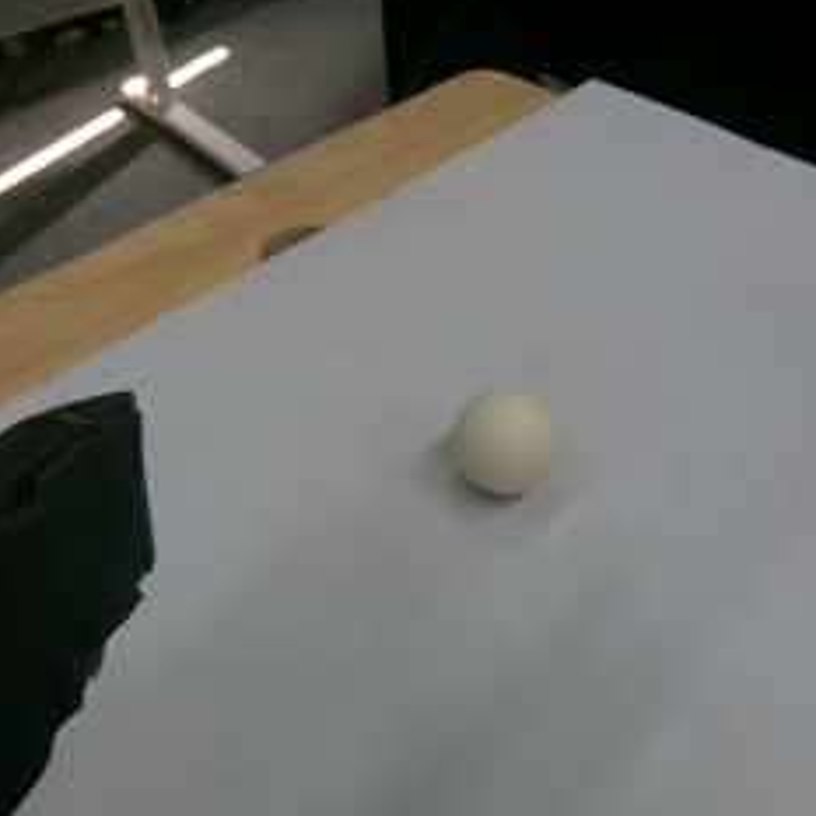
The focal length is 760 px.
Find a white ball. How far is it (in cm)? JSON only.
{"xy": [506, 436], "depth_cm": 26.8}
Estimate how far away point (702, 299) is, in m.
0.371
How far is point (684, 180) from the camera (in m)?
0.442
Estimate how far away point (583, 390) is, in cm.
32.8
